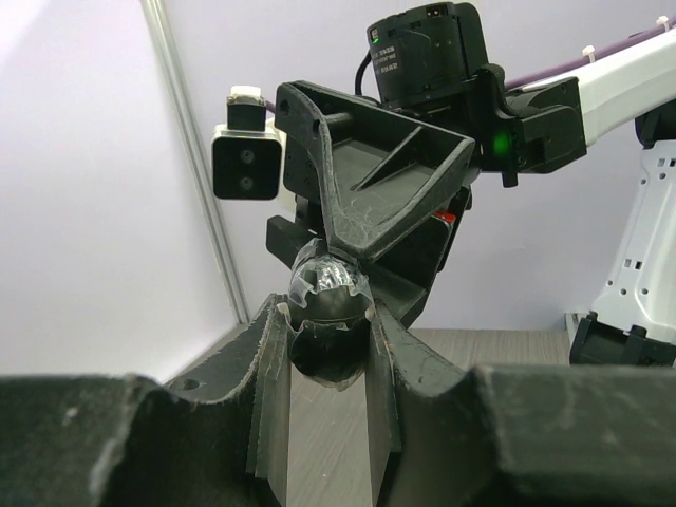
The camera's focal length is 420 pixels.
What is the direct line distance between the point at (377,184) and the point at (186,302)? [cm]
82.5
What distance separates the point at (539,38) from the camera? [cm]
62.4
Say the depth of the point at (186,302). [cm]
90.6
